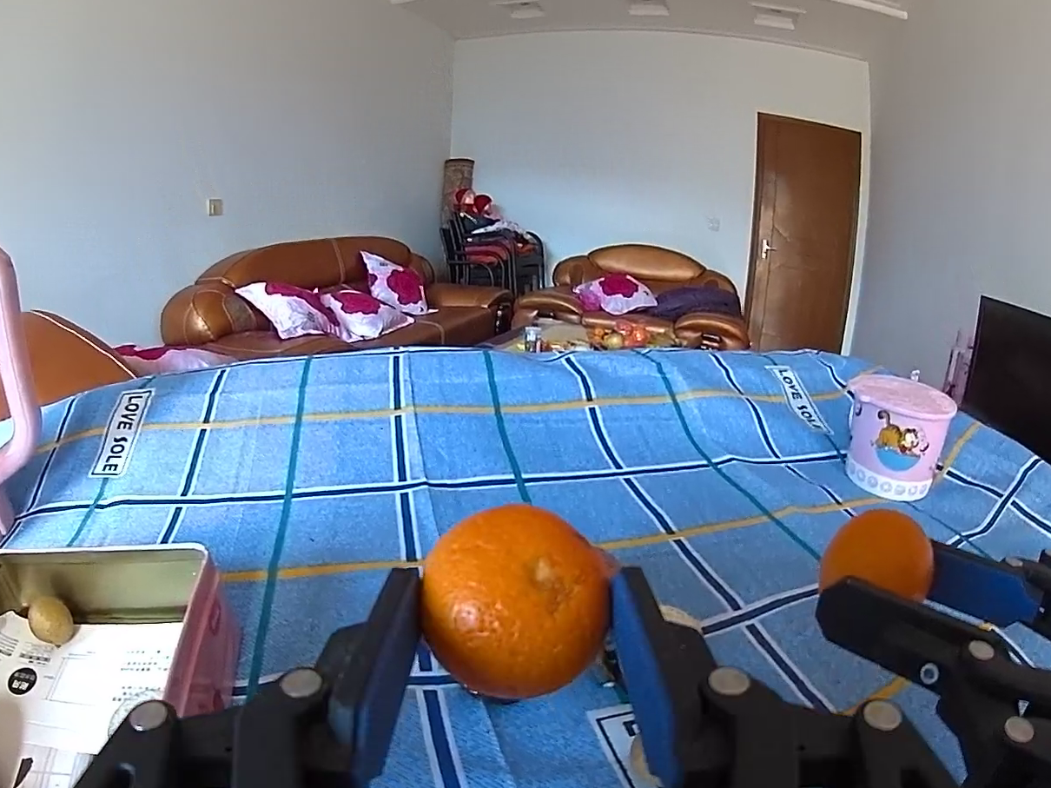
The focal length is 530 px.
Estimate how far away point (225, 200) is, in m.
2.273
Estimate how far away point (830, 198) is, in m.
3.373
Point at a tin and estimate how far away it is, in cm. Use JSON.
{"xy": [95, 574], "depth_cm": 19.4}
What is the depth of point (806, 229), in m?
3.539
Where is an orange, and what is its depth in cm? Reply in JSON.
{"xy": [512, 599], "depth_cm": 10.6}
